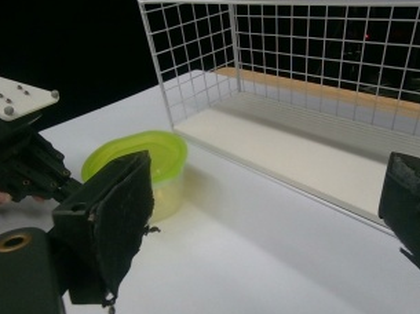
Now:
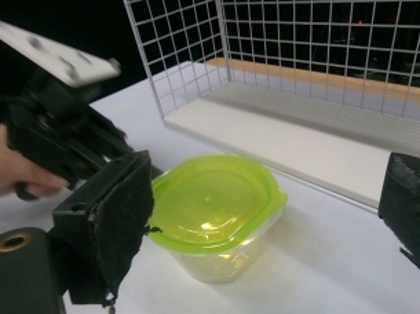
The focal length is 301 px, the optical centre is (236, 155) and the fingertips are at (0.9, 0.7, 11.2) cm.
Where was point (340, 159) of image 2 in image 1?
[349, 175]
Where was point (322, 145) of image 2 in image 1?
[332, 160]
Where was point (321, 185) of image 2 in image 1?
[328, 200]
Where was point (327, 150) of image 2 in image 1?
[336, 166]
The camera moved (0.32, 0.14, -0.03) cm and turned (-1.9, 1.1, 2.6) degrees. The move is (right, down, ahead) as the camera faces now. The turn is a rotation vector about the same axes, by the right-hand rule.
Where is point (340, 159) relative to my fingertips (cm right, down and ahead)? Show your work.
In image 1: (349, 175)
Lens distortion: small
With the camera's turn undone = (349, 175) rotated by (1.9, -1.1, -2.6) degrees = (343, 160)
Parallax in x = 343 - 340 = 3 px, too small to triangulate
Depth by eye: about 32.0 cm
Right of the camera = (x - centre x) * depth / focal length = (340 - 236) * 32.0 / 301 = 11.1 cm
Down from the camera = (y - centre y) * depth / focal length = (159 - 155) * 32.0 / 301 = 0.4 cm
Offset = (right, down, depth) - fingertips = (11.1, 0.4, 32.0) - (0.9, 0.7, 11.2) = (10.2, -0.3, 20.8) cm
Between the fingers? no
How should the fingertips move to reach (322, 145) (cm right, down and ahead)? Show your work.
In image 1: (332, 160)
Lens distortion: small
With the camera's turn undone = (332, 160) rotated by (1.9, -1.1, -2.6) degrees = (326, 146)
Parallax in x = 326 - 322 = 4 px, too small to triangulate
Depth by eye: about 34.4 cm
Right of the camera = (x - centre x) * depth / focal length = (322 - 236) * 34.4 / 301 = 9.8 cm
Down from the camera = (y - centre y) * depth / focal length = (145 - 155) * 34.4 / 301 = -1.1 cm
Offset = (right, down, depth) - fingertips = (9.8, -1.1, 34.4) - (0.9, 0.7, 11.2) = (8.9, -1.8, 23.2) cm
Between the fingers? no
